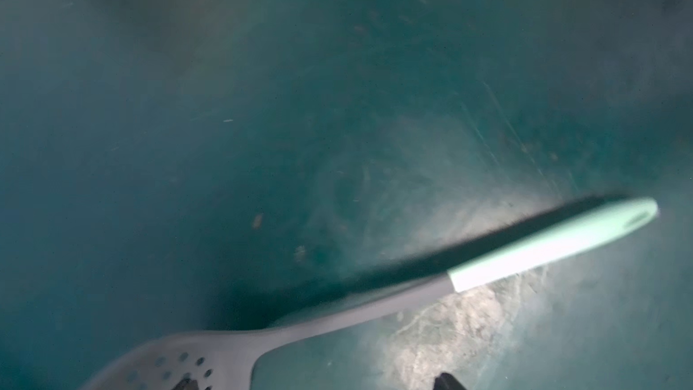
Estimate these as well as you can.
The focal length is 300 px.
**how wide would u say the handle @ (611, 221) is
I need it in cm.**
around 1.7 centimetres

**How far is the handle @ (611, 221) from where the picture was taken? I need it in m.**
around 0.162 metres

